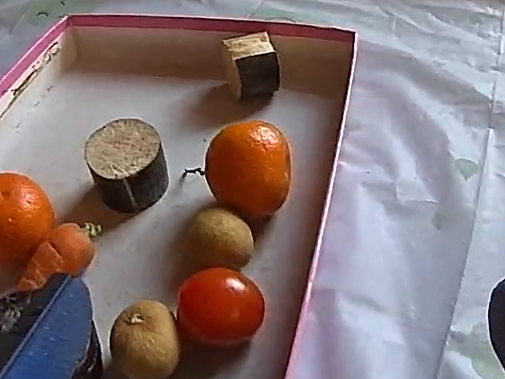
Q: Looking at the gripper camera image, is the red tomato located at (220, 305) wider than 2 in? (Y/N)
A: N.
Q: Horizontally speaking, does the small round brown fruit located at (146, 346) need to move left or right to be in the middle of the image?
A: right
